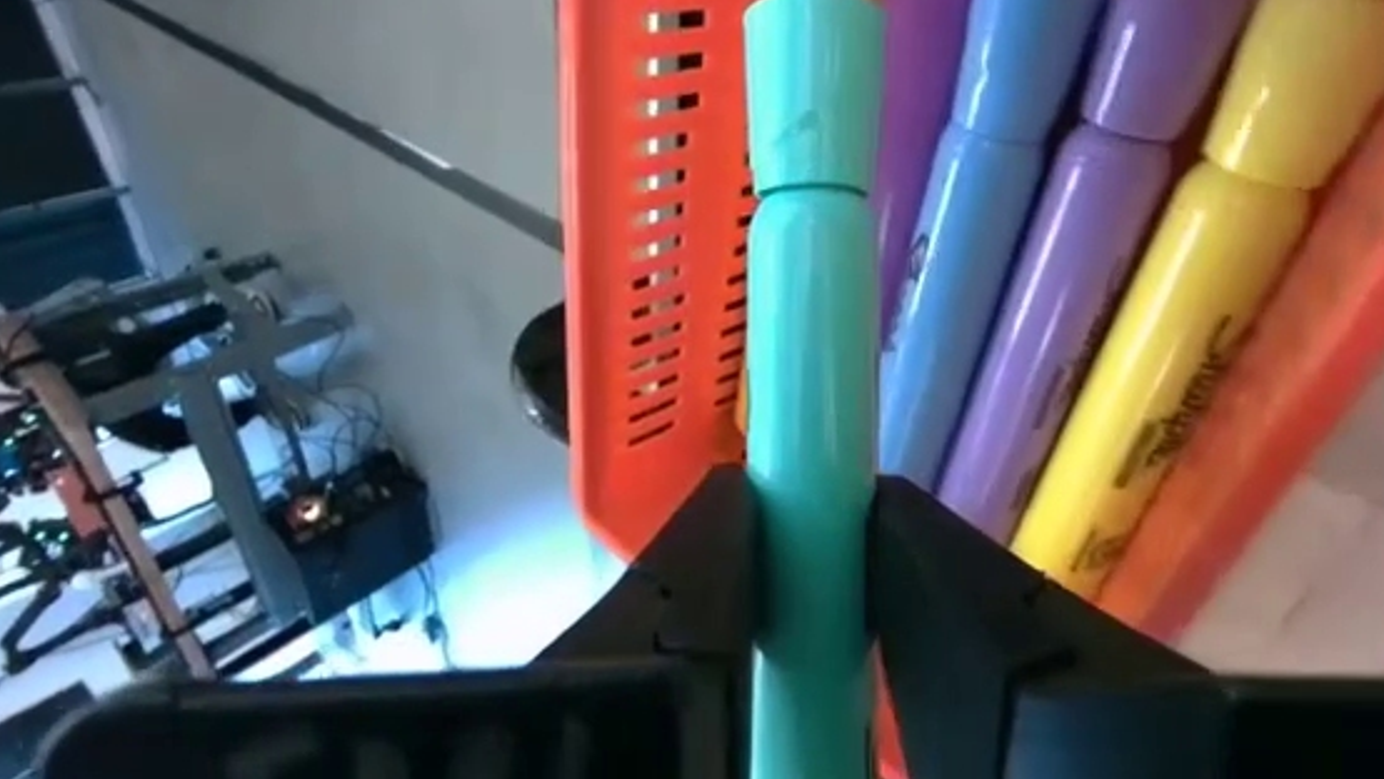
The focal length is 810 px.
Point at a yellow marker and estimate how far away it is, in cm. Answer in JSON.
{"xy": [1327, 43], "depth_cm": 9.5}
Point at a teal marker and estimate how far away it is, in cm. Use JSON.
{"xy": [810, 26], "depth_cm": 9.1}
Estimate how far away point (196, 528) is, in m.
3.076
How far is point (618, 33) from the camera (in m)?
0.127
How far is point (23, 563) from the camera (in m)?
2.661
